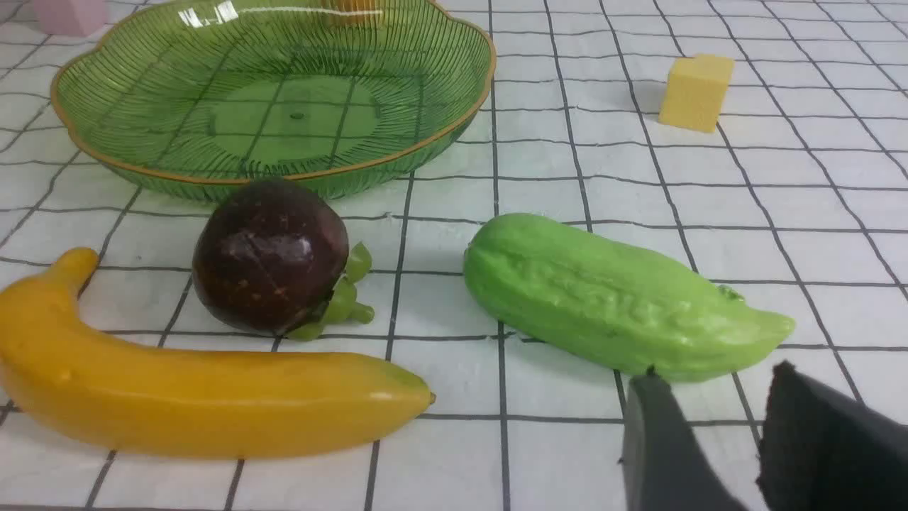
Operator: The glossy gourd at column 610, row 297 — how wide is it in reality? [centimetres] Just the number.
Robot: 5.0
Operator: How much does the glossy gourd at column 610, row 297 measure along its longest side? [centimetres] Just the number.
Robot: 12.3
